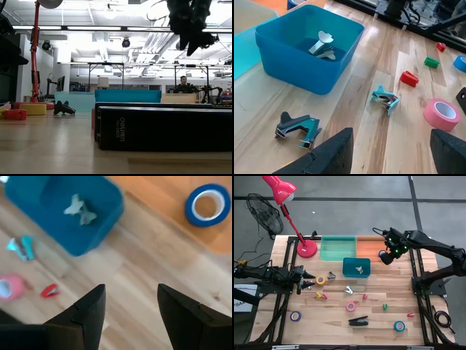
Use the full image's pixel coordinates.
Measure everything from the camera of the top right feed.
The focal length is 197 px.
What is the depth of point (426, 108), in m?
0.368
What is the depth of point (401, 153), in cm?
28.2
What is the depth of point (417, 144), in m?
0.307
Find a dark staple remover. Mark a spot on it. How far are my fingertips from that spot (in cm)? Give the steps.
Where the fingertips would meet: at (393, 141), depth ~ 11.0 cm
Dark staple remover: at (298, 127), depth ~ 23.7 cm
Ahead = object depth - fingertip depth = 23.7 - 11.0 = 12.7 cm
Right of the fingertips ~ -10.3 cm
Down from the fingertips ~ 0.6 cm
Distance = sqrt(ahead**2 + right**2 + down**2) = sqrt(12.7**2 + (-10.3)**2 + 0.6**2) = 16.4 cm
